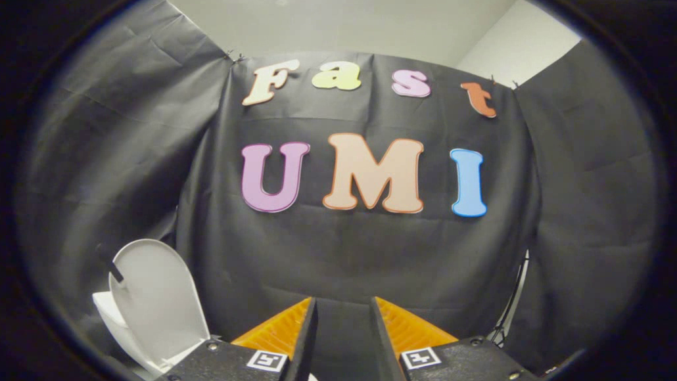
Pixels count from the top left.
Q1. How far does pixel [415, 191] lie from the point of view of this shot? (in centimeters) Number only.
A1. 70.5

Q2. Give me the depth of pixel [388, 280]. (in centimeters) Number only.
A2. 64.3

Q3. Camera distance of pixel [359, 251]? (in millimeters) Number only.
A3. 681

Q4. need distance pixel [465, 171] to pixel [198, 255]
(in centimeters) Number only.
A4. 116.0

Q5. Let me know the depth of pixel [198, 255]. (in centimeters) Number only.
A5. 72.6

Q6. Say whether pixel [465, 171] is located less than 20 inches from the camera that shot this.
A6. no

